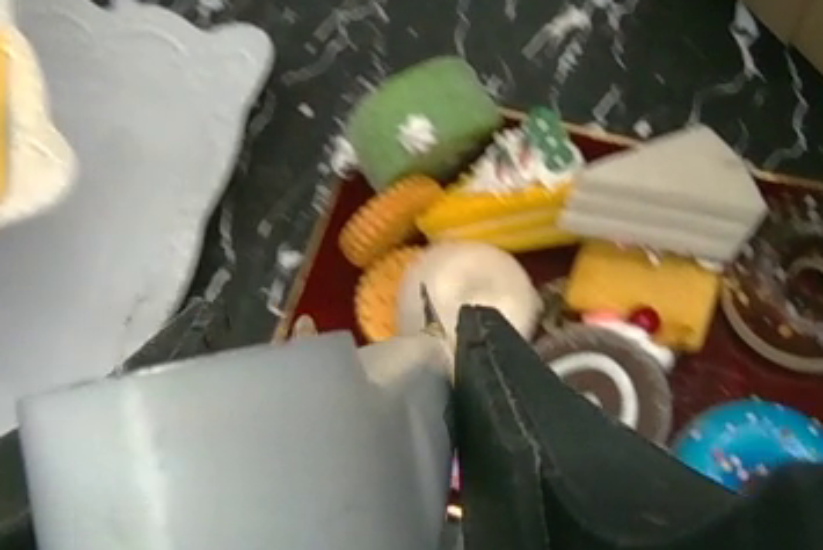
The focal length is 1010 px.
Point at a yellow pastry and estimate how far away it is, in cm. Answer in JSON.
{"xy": [379, 230], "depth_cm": 41.2}
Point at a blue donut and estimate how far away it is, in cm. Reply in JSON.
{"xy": [747, 435], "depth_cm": 36.4}
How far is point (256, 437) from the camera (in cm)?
8.4
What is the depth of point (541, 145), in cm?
40.0
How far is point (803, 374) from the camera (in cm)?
39.0
